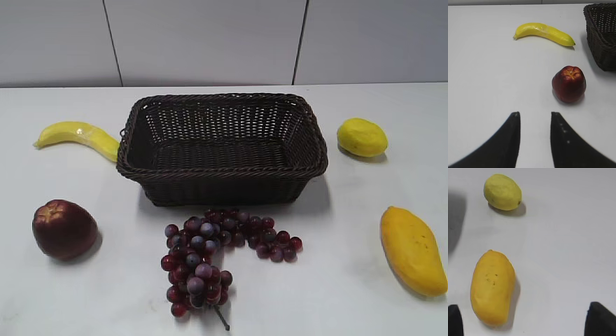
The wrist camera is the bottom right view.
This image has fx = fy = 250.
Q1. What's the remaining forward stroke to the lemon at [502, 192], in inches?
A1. 15.2 inches

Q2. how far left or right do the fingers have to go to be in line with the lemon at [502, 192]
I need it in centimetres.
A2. Left by 3.6 centimetres

